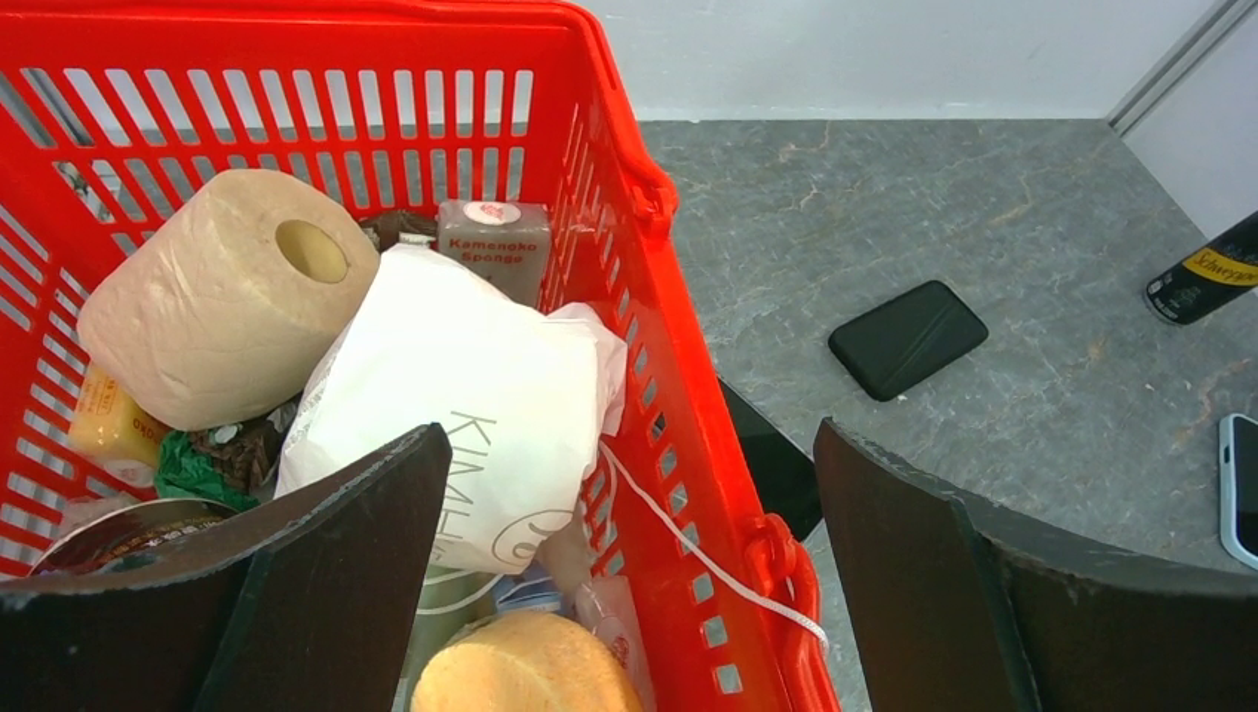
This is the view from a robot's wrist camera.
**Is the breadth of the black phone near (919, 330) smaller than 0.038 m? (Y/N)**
N.

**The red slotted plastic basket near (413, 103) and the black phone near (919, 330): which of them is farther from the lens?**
It's the black phone.

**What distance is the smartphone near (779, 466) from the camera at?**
48.0 cm, roughly.

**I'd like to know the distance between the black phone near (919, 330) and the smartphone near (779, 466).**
About 20.1 cm, straight-line.

